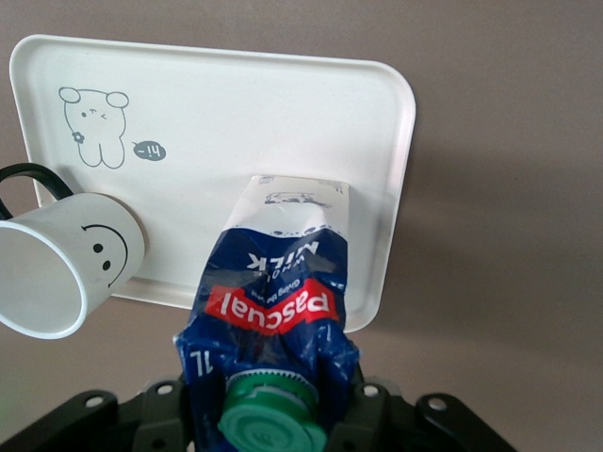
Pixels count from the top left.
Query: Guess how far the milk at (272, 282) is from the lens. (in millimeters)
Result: 140
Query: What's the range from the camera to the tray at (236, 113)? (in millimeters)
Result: 274
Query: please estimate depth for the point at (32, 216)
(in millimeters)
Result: 255
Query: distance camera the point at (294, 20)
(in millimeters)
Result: 246
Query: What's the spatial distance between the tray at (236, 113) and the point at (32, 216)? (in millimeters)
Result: 162
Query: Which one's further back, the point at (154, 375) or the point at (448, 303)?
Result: point at (154, 375)
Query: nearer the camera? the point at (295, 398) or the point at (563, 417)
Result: point at (295, 398)
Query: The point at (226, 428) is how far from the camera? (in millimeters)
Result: 107
